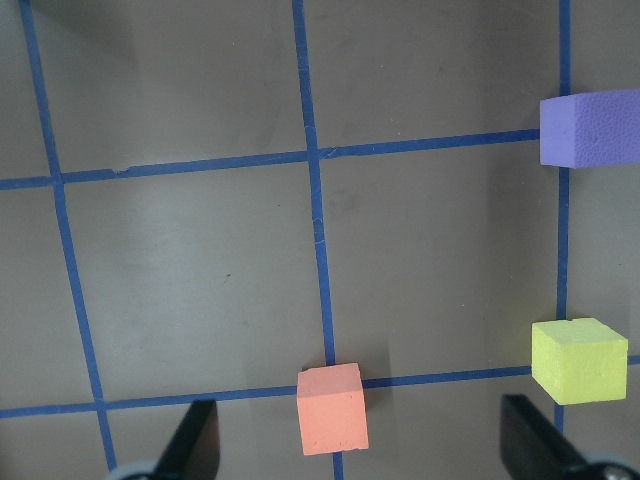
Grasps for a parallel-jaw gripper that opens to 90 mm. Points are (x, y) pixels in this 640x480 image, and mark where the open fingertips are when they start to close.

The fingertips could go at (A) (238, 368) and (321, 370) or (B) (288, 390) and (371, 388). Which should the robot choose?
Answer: B

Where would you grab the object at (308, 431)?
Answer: [[290, 410], [374, 401]]

